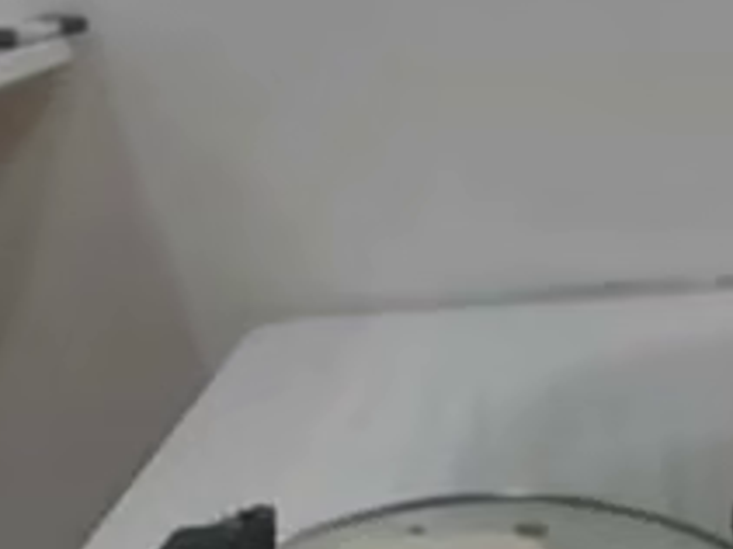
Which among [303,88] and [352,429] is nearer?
[352,429]

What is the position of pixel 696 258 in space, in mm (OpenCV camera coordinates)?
(218, -10, 738)

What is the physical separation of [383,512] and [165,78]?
1.221 feet

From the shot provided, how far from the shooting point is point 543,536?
0.483 meters

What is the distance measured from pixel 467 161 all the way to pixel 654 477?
28.6 centimetres

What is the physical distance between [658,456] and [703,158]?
24.6 cm

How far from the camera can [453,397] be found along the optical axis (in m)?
0.644

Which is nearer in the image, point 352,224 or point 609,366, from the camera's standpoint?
point 609,366

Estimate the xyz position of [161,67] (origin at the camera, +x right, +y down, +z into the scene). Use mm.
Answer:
(-136, -138, 775)

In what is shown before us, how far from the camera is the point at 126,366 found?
0.849m

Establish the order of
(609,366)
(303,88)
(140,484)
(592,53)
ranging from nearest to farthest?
1. (140,484)
2. (609,366)
3. (592,53)
4. (303,88)

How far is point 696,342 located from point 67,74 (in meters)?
0.452

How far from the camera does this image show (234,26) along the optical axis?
0.754m

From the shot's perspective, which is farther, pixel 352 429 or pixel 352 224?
pixel 352 224

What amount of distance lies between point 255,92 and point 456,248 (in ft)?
0.558

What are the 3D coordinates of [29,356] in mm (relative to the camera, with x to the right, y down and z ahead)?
(-247, 60, 862)

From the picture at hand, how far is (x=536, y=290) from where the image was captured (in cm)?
76.7

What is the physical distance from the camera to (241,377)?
719 mm

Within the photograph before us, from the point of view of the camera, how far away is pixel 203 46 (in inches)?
30.04

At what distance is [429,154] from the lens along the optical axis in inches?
29.66

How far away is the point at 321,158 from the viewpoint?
77.0 centimetres

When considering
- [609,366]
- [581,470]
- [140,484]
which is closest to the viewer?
[581,470]

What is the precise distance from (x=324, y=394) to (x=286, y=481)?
0.101m
